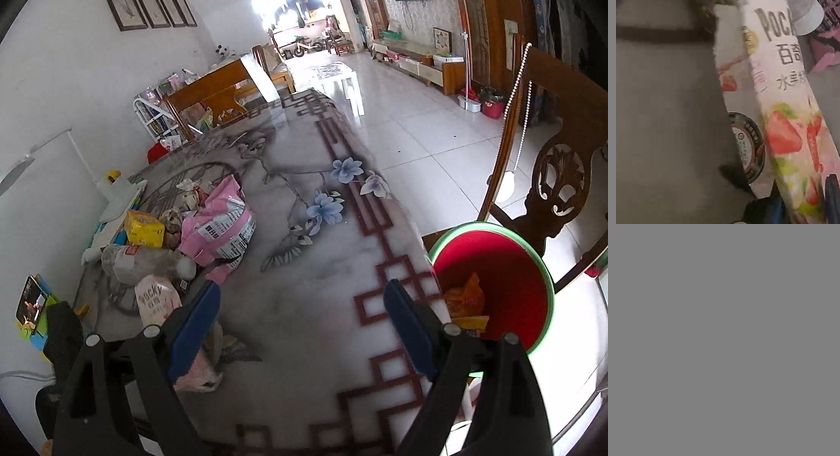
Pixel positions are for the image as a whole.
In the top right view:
Q: Is the camera more than 300 mm away from pixel <723, 193>? Yes or no?
A: No.
Q: How far away does pixel <653, 61> sit from the point where this was shot? Use millimeters.
A: 157 mm.
Q: In three-dimensional space, how far apart are pixel <682, 152> and pixel <645, 184>? Use millimeters.
A: 29 mm.
